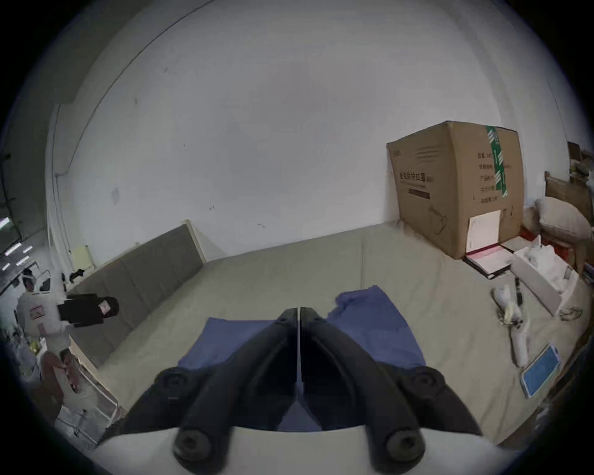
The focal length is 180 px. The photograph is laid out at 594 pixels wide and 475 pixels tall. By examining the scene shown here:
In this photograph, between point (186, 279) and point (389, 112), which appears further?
point (186, 279)

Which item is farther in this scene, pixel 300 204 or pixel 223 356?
pixel 300 204

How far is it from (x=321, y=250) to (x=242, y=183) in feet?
2.214

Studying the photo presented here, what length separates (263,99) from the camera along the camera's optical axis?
34.95 inches

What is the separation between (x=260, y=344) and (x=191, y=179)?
55.06 inches

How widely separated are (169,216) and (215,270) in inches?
27.72

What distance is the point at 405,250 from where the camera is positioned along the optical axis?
0.660 m

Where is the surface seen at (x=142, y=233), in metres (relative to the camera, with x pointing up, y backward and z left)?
(0.046, -1.352, 1.598)

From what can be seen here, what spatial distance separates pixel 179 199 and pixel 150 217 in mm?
468

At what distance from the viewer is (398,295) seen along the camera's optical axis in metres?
0.450

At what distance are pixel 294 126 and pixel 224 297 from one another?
3.343 feet

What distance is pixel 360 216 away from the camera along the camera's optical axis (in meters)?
1.074

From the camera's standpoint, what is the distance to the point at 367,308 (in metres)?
0.440

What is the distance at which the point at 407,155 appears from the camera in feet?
2.299

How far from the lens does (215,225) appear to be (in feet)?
4.011

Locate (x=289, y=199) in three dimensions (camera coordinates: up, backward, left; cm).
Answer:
(24.3, -110.0, 4.8)

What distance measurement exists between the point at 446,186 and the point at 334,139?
2.282ft

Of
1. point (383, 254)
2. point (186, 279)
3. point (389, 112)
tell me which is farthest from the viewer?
point (186, 279)

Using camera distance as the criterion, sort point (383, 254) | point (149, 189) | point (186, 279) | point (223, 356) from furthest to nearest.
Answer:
point (149, 189) → point (186, 279) → point (383, 254) → point (223, 356)

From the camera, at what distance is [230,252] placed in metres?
1.280

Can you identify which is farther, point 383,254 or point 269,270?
point 269,270

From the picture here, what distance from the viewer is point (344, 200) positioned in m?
1.058

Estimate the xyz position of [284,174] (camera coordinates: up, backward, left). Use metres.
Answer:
(0.396, -1.049, 0.076)
